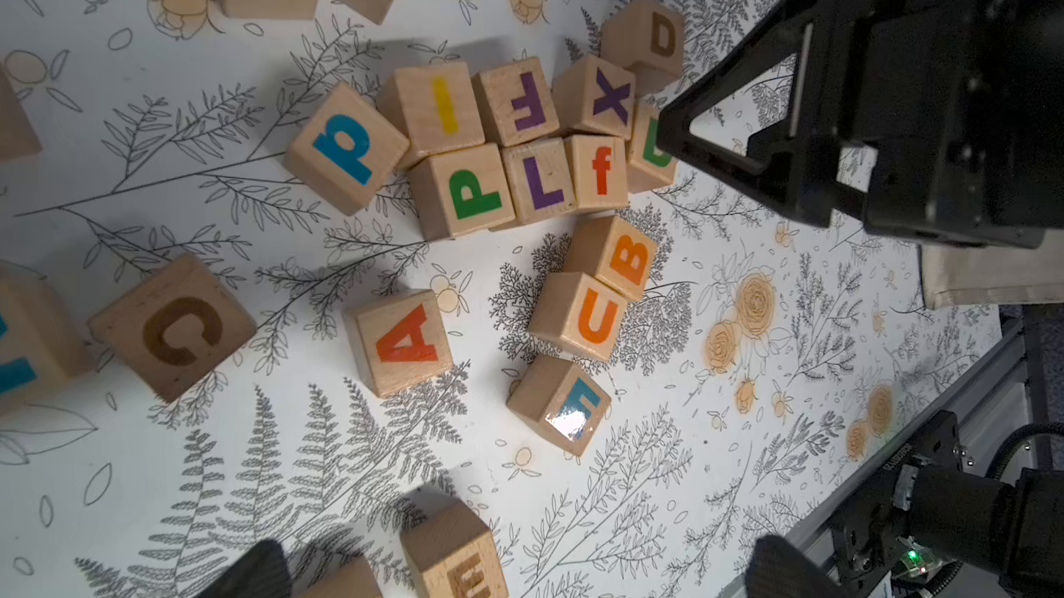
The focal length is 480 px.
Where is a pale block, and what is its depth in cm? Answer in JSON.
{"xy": [579, 310], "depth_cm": 20.6}
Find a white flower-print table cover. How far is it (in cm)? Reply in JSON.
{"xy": [19, 548], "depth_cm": 14.2}
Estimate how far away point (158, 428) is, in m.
0.16
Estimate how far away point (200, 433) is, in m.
0.16
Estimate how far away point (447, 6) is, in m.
0.21
